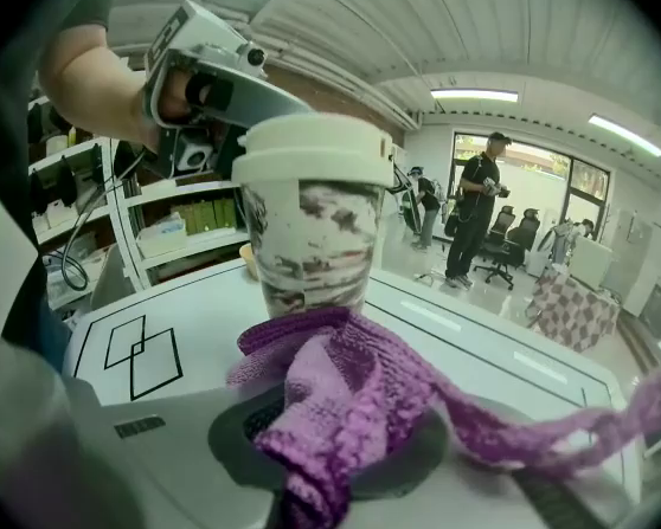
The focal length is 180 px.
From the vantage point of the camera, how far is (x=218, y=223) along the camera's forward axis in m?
1.585

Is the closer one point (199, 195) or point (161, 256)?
point (161, 256)

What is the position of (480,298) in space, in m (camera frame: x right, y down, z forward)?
(1.882, 0.396, 1.858)

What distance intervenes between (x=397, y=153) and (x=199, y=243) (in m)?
4.265

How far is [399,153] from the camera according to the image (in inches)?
148.86

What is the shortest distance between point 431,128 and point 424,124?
22.3 cm

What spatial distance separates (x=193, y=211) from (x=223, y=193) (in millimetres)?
347

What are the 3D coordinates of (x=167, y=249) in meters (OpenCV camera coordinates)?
(-1.271, -0.145, 1.126)

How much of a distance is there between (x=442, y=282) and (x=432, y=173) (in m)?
3.612

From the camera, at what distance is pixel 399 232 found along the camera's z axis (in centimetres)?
400.1

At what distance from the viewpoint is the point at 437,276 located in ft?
7.942

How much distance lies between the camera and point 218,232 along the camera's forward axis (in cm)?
155.0

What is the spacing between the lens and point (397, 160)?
3.792m

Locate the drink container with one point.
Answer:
[309, 233]

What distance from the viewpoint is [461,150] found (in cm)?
368.6

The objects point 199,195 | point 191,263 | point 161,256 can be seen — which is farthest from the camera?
point 191,263

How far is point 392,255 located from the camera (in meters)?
3.155

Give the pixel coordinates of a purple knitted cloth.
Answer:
(339,387)
